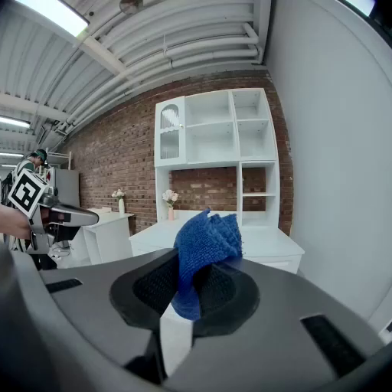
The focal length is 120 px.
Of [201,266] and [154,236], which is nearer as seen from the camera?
[201,266]

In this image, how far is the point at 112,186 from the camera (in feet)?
5.05

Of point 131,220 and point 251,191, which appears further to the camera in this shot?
point 131,220

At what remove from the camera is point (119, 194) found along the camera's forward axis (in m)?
1.36

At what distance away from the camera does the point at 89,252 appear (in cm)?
99.6

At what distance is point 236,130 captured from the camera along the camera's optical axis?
800mm

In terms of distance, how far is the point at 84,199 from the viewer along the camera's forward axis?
1787mm

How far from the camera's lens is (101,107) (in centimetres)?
130.7

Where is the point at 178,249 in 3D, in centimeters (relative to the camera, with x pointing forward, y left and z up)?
(9.4, 1.4, -4.6)

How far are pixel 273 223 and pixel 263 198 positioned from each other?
343mm

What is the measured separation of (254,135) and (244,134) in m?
0.10

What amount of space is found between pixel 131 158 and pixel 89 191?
1.25 meters

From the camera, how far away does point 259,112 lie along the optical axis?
0.88 metres

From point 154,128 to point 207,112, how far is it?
0.71m

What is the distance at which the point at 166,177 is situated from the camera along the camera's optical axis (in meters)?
1.15

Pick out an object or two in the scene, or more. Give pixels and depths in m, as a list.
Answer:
- blue cloth (205, 249): 0.075 m

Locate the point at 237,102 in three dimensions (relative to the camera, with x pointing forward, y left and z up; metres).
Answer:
(0.889, -0.409, 0.881)

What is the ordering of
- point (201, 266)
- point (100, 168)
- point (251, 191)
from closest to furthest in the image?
point (201, 266), point (251, 191), point (100, 168)
